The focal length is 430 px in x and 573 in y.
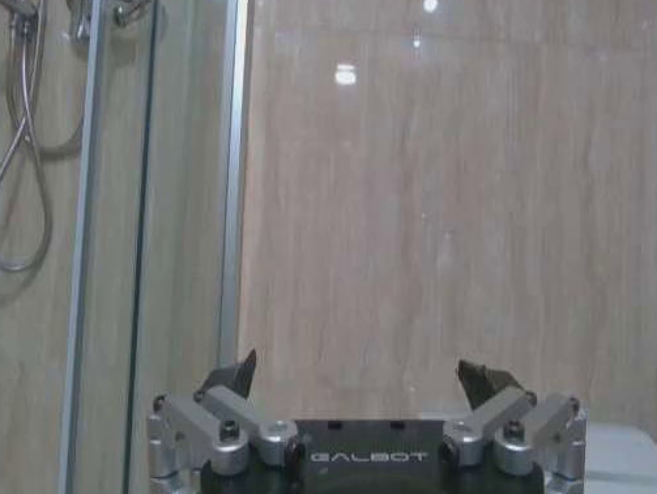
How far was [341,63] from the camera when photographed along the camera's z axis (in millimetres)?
935

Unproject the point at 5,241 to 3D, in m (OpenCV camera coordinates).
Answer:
(-0.689, -0.010, 0.915)

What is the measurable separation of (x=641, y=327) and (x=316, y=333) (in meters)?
0.665

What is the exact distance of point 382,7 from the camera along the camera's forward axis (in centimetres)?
94.3

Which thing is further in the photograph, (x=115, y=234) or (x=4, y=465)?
(x=4, y=465)

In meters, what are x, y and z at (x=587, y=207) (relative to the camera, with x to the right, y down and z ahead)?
(0.547, -0.063, 0.875)

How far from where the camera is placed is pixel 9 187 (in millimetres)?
922

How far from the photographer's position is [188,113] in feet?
2.213

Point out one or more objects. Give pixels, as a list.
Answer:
- glass shower door [156,246]

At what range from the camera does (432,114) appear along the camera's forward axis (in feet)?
3.002

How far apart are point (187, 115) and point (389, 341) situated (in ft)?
1.622

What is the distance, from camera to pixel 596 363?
840 mm

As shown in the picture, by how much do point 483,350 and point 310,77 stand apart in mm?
572

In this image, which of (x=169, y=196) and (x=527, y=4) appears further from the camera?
(x=527, y=4)

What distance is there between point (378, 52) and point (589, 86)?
47.0 centimetres

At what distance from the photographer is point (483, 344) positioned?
2.809ft

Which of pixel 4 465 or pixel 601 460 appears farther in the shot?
pixel 4 465

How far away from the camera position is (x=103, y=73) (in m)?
0.471
